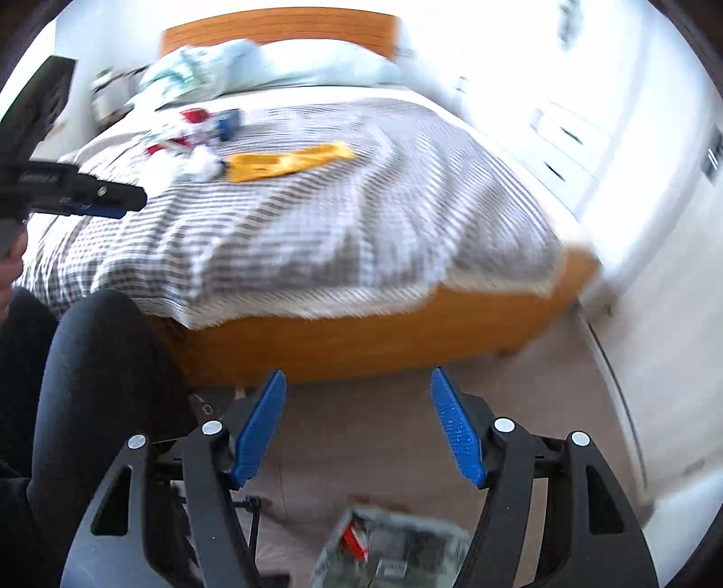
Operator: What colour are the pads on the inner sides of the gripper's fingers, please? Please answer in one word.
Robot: Blue
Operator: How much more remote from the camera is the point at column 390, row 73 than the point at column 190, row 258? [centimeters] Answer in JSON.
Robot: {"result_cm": 86.9}
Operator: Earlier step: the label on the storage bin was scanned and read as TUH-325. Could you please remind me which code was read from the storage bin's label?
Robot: TUH-325
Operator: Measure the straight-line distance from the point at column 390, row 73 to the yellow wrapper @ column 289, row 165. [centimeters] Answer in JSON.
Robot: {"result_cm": 129.8}
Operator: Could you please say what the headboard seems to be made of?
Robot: The headboard seems to be made of wood.
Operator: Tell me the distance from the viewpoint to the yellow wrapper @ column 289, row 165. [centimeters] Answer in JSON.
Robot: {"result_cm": 41.1}
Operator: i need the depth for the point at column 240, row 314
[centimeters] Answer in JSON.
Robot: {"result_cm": 33.2}
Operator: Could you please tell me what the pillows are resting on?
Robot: The pillows are resting on the bed.
